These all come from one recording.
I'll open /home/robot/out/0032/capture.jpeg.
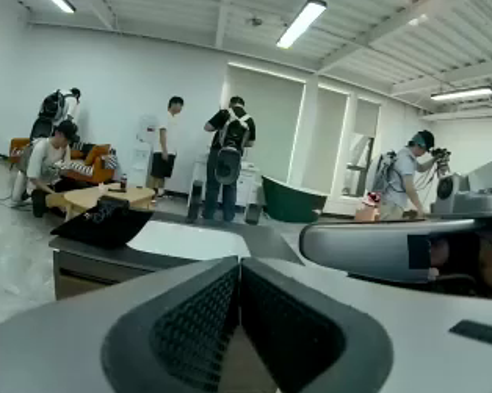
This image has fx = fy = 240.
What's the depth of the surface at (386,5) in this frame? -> about 1.82 m
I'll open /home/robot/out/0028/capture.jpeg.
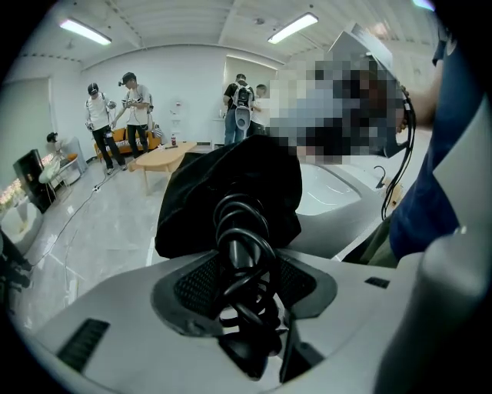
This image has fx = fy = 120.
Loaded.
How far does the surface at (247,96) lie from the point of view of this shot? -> about 1.79 m
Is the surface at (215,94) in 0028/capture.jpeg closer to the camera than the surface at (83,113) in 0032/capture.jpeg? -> yes
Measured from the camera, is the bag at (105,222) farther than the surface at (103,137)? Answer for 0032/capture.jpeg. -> no
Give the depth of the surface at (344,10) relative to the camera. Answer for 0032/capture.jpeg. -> about 2.11 m
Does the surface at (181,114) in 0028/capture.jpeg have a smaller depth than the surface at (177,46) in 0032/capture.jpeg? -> yes
